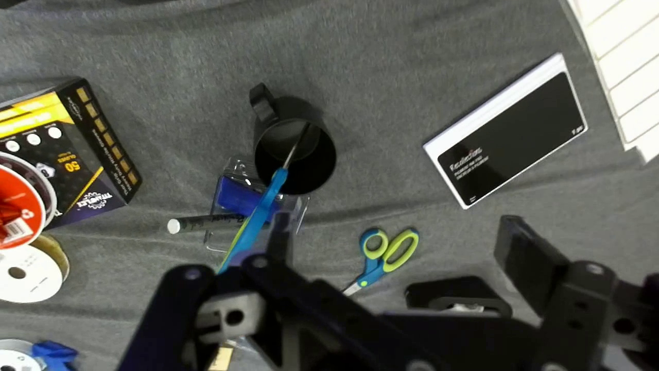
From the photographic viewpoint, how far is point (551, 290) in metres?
0.123

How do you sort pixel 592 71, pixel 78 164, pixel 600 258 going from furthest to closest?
pixel 600 258
pixel 592 71
pixel 78 164

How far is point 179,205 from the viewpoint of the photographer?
489 millimetres

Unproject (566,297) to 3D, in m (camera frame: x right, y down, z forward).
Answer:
(0.059, 0.027, 0.094)

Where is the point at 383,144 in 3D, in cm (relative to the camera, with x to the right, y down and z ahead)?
(7.0, -5.6, 49.0)

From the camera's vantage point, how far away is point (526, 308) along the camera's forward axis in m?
0.682

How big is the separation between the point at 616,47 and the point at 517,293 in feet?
1.368

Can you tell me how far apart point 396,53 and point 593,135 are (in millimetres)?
310

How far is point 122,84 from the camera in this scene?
412mm

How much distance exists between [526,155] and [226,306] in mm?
508

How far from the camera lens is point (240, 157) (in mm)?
470

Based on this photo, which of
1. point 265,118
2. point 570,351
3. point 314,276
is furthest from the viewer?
point 314,276

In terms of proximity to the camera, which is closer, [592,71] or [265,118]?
[265,118]

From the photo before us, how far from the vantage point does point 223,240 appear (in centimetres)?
51.6

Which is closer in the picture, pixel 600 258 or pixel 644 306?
pixel 644 306

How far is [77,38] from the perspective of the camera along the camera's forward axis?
38.3 centimetres

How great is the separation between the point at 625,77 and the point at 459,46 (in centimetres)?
21.7

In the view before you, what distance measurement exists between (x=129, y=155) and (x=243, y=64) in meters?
0.175

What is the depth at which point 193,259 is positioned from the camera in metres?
0.529

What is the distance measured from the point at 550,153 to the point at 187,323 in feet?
1.820

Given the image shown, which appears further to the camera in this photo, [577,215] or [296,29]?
[577,215]

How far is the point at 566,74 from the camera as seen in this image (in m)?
0.431

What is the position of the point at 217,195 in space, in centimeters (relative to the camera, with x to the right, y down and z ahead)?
(-11.8, 0.8, 39.9)
